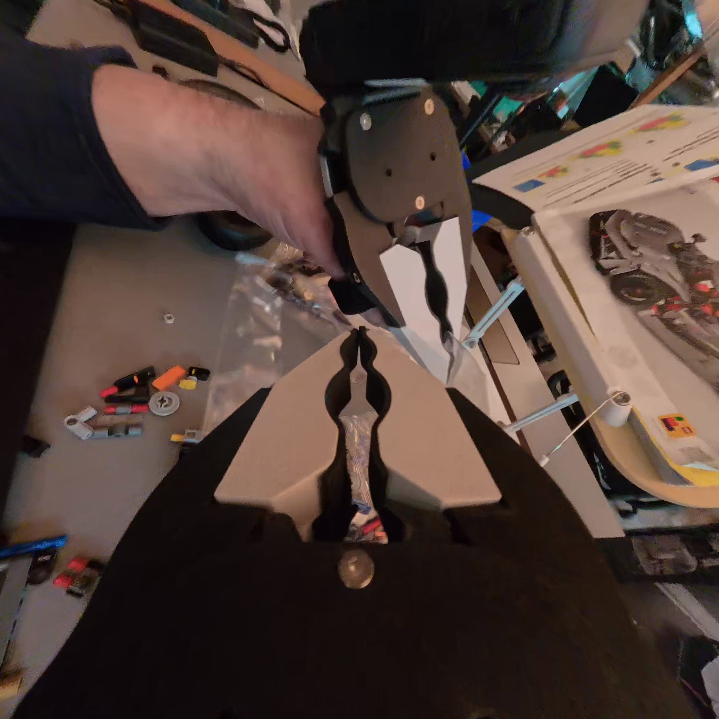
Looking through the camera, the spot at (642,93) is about 4259 millimeters away.
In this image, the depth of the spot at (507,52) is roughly 77 millimeters.
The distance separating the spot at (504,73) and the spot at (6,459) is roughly 270 millimeters.
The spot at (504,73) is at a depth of 80 millimeters.
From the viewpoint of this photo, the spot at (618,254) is 277 millimeters away.
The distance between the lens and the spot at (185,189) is 172 millimeters.
